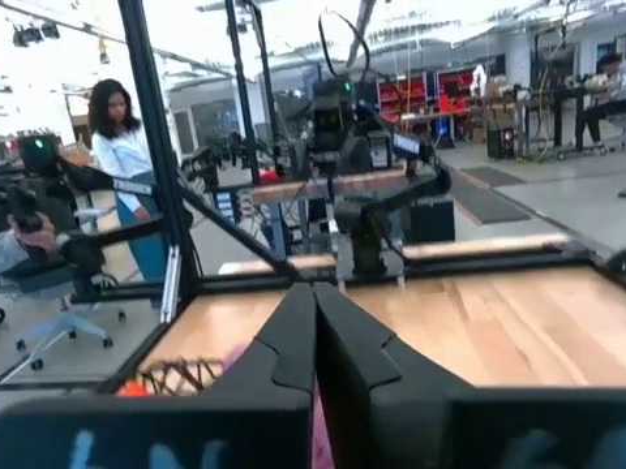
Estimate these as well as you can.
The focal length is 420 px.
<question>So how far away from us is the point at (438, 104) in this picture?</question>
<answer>5.585 m.</answer>
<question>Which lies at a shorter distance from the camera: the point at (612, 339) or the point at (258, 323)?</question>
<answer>The point at (612, 339).</answer>
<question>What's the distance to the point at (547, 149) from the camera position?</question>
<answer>5.781 m.</answer>
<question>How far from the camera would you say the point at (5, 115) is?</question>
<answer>4.480 m.</answer>
